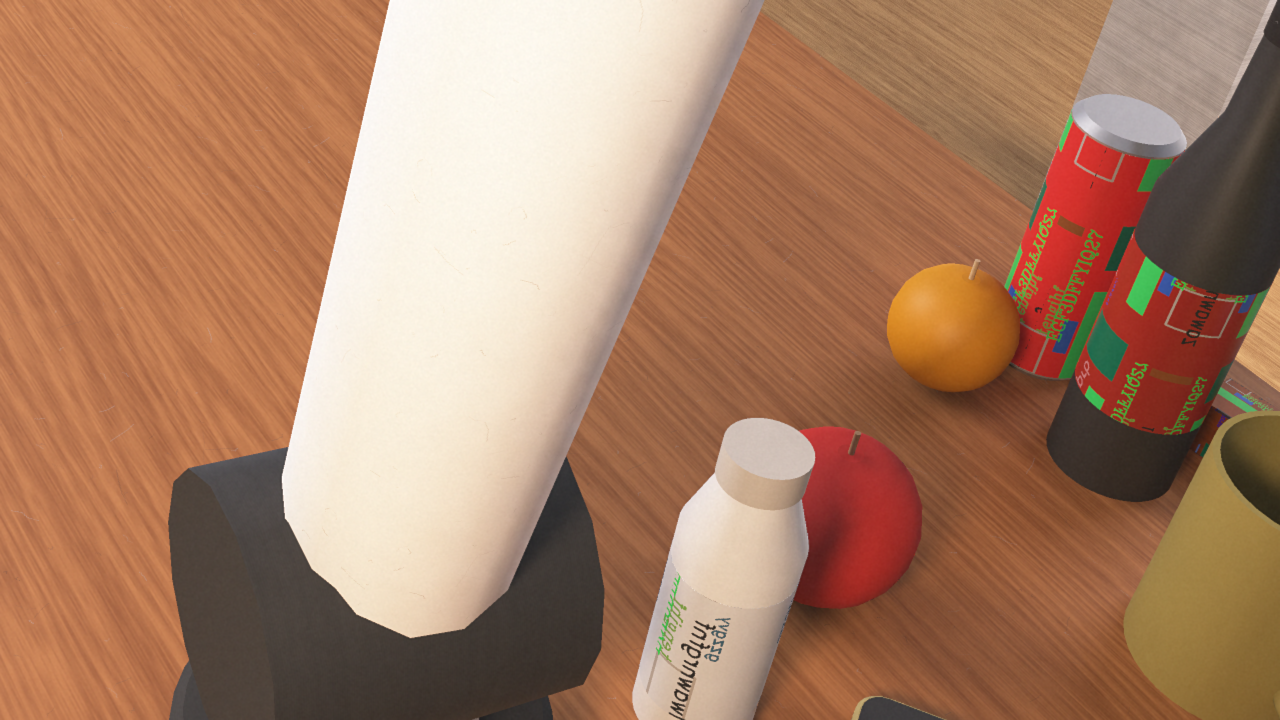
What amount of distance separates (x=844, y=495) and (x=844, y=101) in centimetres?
44.8

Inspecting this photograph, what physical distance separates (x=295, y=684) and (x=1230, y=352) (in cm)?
43.9

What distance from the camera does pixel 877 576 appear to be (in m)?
0.619

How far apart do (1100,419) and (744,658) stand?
0.823ft

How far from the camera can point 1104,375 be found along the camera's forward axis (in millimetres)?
717

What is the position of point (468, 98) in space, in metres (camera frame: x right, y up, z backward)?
(-0.033, 0.050, -0.314)

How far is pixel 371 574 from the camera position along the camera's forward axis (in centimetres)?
42.8

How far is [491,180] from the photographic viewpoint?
0.324 metres

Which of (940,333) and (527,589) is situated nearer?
(527,589)

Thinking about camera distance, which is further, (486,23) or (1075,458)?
(1075,458)

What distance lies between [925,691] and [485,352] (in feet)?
1.069

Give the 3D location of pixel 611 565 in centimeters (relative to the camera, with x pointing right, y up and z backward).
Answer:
(-1.1, -8.1, -64.9)

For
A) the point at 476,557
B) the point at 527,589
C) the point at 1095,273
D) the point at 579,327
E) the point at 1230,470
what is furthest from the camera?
the point at 1095,273

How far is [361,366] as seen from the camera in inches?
14.94

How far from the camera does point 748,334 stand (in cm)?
79.1

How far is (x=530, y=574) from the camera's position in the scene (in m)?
0.469

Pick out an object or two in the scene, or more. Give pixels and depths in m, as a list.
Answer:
- bottle (729, 579): 0.531 m

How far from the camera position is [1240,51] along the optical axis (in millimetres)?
2299
